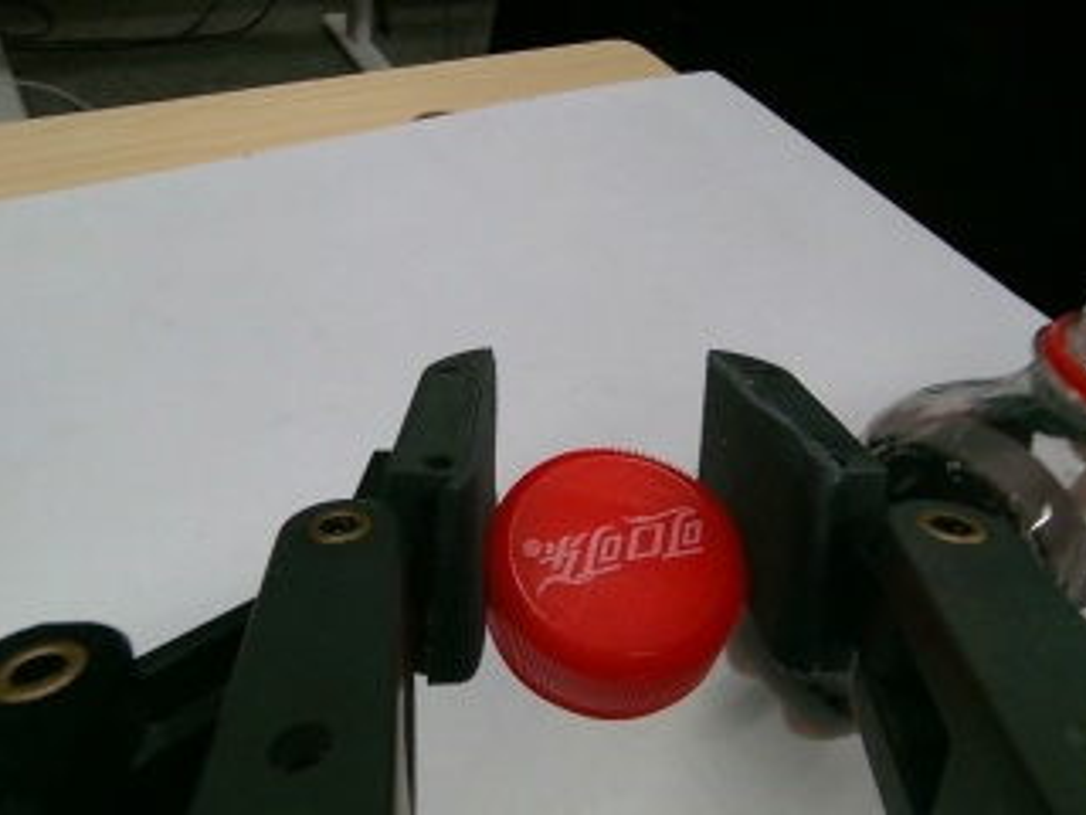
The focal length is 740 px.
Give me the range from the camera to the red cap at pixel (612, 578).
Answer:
Looks like 8.6 centimetres.
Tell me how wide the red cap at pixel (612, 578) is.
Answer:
I'd say 3.0 centimetres.
